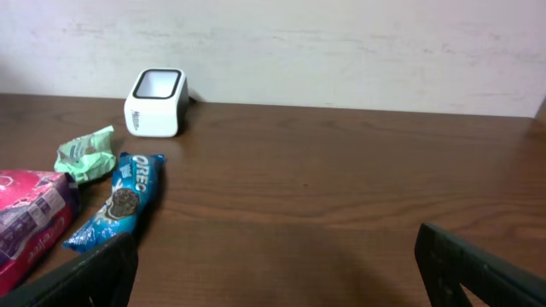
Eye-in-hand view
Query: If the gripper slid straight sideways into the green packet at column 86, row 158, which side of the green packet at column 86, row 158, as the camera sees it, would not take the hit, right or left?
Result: Left.
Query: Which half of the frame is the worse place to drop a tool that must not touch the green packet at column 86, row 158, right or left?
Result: Left.
